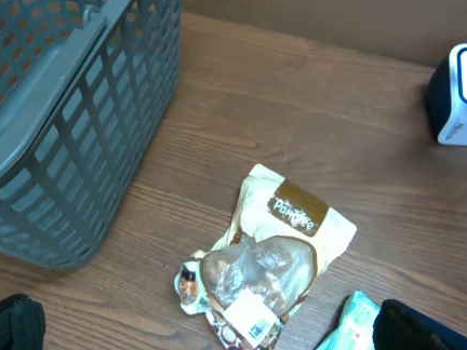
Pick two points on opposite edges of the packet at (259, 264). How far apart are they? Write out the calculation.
Physical span ≈ 20.8 cm
Edges: (214, 330), (308, 193)
Apparent span = √((308 − 214)² + (330 − 193)²) = 166 px
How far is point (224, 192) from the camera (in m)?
0.483
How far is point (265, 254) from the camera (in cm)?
40.8
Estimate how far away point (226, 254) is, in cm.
40.4
